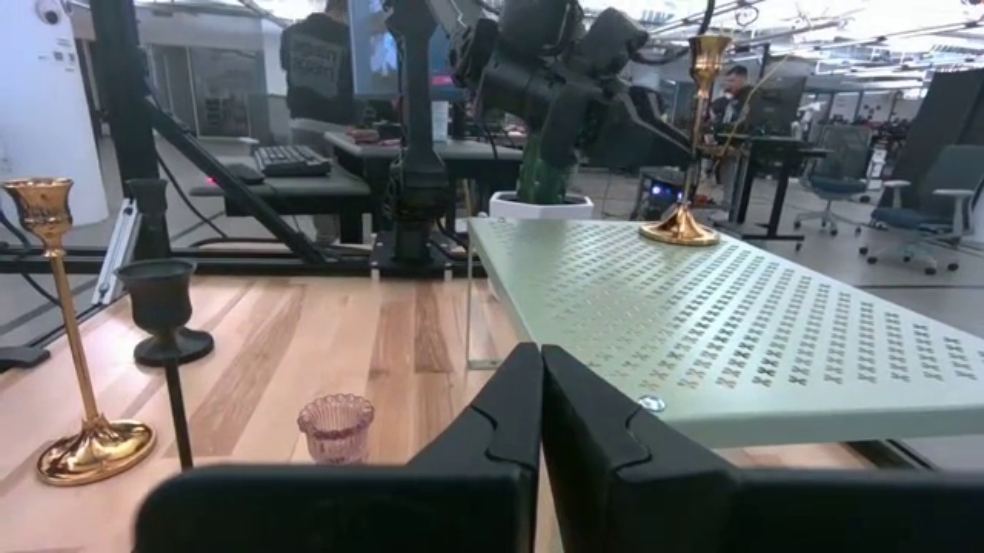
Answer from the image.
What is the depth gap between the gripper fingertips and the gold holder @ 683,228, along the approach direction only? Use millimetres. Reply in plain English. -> Along where the gripper points, the separation between its tips and the gold holder @ 683,228 is 319 millimeters.
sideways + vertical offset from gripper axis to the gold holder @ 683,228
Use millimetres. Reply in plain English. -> The sideways and vertical offset from the gripper's axis to the gold holder @ 683,228 is 149 millimeters to the right and 50 millimeters down.
